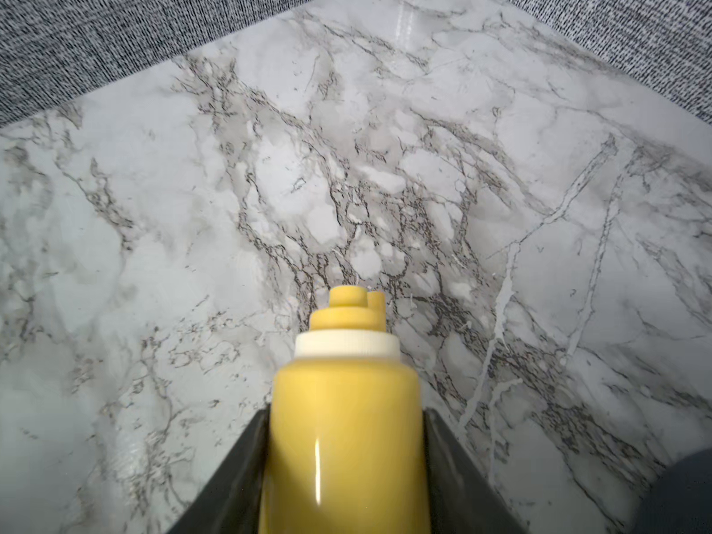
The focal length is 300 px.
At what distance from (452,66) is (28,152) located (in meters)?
0.40

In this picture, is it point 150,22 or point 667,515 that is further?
point 150,22

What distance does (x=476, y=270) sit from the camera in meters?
0.22

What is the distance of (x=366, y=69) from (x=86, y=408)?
34.0 cm

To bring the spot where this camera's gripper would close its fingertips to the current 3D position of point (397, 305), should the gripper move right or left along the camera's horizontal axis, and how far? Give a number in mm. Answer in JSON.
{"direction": "right", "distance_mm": 30}

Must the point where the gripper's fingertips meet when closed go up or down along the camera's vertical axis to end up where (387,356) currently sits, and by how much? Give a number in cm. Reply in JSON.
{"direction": "up", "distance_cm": 2.4}

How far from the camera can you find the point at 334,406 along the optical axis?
0.258 ft

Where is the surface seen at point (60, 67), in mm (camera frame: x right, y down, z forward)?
(-316, -198, 303)

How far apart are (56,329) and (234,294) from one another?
114 millimetres

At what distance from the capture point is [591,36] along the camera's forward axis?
12.75 inches

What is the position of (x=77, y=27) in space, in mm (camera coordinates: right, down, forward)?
(-287, -229, 291)

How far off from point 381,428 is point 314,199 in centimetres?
18.6

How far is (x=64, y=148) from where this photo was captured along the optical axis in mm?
249

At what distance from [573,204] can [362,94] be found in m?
0.21

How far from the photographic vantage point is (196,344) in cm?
18.9

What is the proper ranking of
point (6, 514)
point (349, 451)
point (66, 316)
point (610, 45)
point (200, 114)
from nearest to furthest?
point (349, 451), point (6, 514), point (66, 316), point (200, 114), point (610, 45)

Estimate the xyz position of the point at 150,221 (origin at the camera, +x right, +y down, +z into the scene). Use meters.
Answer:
(-0.157, -0.032, 0.223)

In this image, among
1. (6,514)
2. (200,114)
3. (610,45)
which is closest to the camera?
(6,514)

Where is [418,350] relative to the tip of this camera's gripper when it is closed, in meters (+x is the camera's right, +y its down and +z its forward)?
(0.042, 0.001, 0.098)

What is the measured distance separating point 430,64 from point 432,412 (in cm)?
32.5

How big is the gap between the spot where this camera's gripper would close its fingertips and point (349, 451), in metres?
0.02

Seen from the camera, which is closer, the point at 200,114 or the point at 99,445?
the point at 99,445

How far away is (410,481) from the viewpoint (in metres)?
0.08

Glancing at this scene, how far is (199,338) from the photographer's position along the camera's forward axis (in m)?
0.19

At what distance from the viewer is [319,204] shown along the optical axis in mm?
234

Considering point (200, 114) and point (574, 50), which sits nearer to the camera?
point (200, 114)

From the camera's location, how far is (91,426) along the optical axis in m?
0.17
